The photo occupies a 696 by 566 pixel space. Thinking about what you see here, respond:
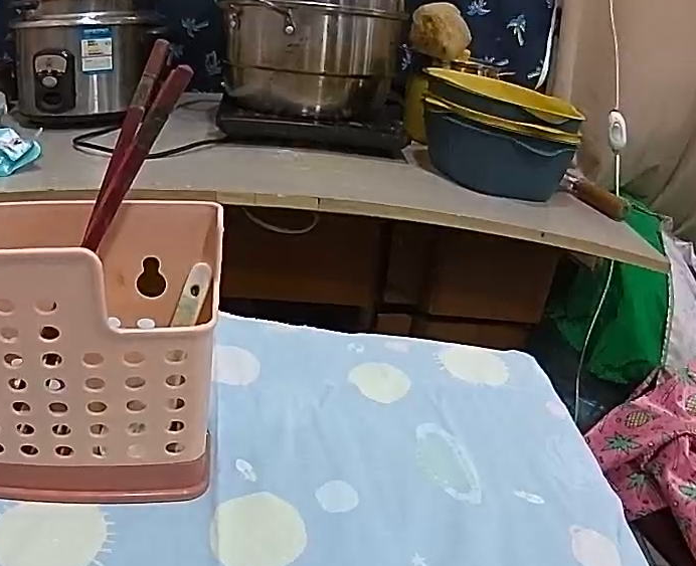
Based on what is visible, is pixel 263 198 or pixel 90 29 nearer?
pixel 263 198

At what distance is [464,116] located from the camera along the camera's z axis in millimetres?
813

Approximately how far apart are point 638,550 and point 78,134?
35.40 inches

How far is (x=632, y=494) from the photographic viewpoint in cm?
83.8

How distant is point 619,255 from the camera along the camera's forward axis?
79.2cm

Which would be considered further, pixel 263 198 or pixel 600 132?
pixel 600 132

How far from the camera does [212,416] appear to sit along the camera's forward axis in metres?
0.374

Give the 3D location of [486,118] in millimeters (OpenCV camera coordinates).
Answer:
(188, -222, 794)

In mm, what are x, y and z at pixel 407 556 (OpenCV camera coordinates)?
(35, 138, 301)

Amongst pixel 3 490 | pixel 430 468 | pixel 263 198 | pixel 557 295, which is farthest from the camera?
pixel 557 295

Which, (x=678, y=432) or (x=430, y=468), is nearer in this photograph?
(x=430, y=468)

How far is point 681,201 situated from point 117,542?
1364mm

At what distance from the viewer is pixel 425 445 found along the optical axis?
387 mm

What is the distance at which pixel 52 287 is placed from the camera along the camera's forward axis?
243mm

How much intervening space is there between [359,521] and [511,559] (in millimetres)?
90

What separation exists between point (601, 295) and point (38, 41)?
0.955 meters

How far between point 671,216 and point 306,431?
1.229 meters

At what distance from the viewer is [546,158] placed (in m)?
0.826

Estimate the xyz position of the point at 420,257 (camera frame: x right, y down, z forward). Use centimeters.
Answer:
(10.6, -3.9, 90.5)

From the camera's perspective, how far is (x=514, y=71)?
113.0 centimetres

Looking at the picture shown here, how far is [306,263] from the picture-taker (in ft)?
2.844

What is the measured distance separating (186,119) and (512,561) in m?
0.901

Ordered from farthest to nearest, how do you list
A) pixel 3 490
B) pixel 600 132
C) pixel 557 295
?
pixel 600 132 → pixel 557 295 → pixel 3 490
